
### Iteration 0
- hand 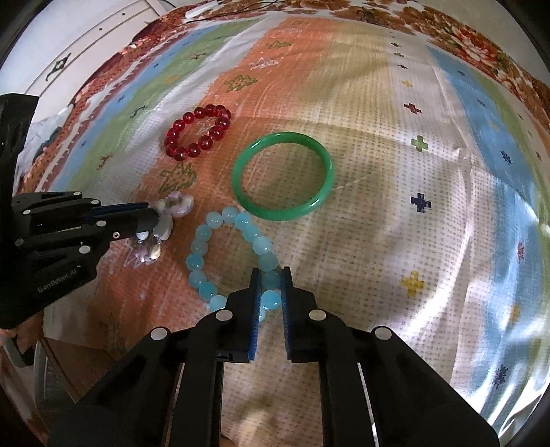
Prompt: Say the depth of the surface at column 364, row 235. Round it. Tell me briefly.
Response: 12 cm.

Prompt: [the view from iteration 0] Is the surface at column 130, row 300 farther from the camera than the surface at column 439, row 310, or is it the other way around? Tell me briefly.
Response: The surface at column 130, row 300 sits farther back.

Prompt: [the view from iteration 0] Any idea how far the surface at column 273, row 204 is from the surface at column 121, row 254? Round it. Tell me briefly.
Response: Roughly 13 cm.


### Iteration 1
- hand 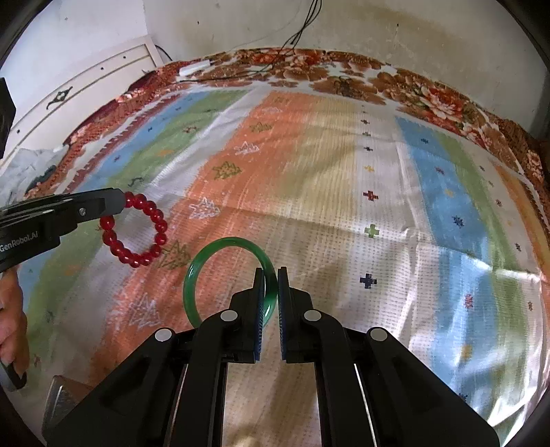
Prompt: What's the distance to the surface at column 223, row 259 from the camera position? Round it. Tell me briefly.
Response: It's about 20 cm away.

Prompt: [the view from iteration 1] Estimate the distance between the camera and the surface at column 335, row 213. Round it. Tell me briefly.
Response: The surface at column 335, row 213 sits about 22 cm away.

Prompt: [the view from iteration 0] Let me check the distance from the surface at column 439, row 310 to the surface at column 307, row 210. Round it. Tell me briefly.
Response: Roughly 11 cm.

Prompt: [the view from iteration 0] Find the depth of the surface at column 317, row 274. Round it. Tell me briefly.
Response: Close to 12 cm.

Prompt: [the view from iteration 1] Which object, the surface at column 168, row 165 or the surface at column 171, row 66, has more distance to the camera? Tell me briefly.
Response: The farther one is the surface at column 171, row 66.

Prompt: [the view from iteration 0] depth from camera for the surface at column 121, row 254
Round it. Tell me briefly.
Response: Estimated at 14 cm.

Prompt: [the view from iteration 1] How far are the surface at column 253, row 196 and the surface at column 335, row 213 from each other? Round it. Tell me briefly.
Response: About 9 cm apart.

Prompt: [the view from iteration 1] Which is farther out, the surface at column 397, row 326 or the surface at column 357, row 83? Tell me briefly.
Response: My answer is the surface at column 357, row 83.

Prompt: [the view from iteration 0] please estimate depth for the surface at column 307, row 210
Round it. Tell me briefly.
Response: The depth is 13 cm.

